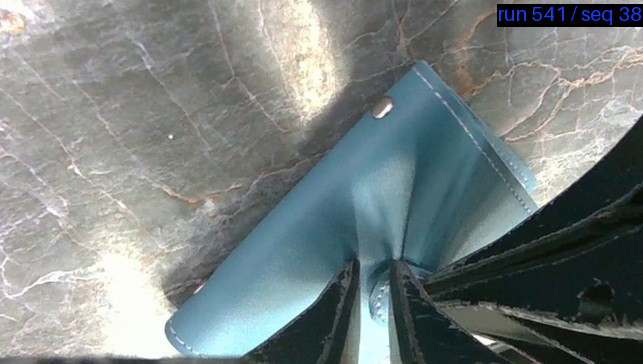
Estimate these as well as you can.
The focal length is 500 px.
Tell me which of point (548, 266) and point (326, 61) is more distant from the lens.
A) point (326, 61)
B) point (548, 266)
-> A)
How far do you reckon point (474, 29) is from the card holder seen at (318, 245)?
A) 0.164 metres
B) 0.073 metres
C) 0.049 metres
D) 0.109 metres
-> B)
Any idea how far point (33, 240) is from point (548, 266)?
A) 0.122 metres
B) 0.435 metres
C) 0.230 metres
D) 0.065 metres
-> A)
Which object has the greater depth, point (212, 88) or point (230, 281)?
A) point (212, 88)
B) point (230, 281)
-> B)
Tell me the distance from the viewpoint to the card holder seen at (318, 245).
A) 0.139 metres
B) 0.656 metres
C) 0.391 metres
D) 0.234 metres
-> A)
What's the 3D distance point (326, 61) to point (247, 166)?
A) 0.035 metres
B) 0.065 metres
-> A)
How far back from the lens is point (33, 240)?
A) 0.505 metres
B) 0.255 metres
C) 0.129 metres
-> C)
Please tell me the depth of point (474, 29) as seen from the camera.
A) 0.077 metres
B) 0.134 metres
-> B)
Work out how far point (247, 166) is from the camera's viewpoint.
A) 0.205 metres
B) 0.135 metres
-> B)
